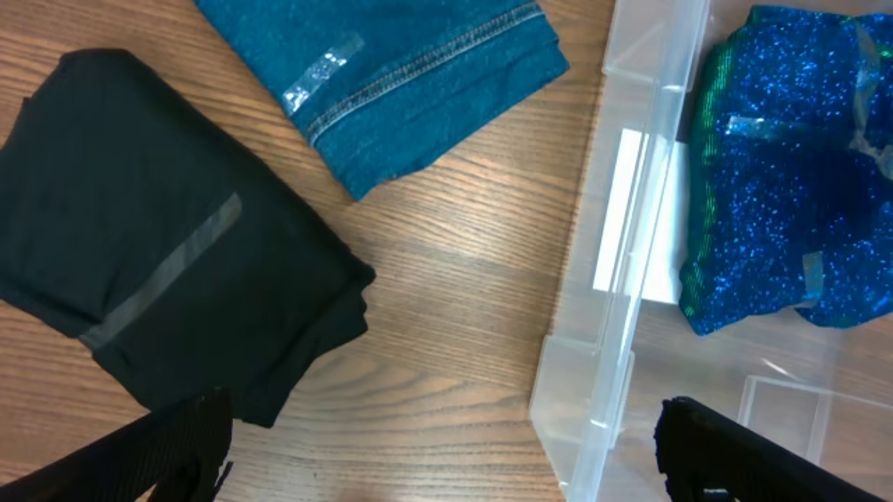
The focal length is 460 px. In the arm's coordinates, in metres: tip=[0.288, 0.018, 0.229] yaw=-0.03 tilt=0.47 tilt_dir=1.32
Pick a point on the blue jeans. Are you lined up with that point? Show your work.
Blue jeans: pixel (392, 74)
Spot straight below the gripper: (409, 297)
Gap right in the picture ≈ -0.014 m
Gap up in the picture ≈ 0.146 m
Picture right, in the arm's axes = (cos(yaw), sin(yaw)) = (cos(-0.03), sin(-0.03)) = (1.000, -0.030)
Picture up, in the arm's axes = (-sin(yaw), cos(yaw)) = (0.030, 1.000)
Move = gap right · picture right + gap up · picture up = -0.014 · (1.000, -0.030) + 0.146 · (0.030, 1.000) = (-0.010, 0.146) m
Target = tip + move = (0.288, 0.018) + (-0.010, 0.146) = (0.278, 0.164) m
Distance to move = √((-0.010)² + 0.146²) = 0.146 m
Lined up (within 0.02 m)? 0.146 ≥ 0.02, so no
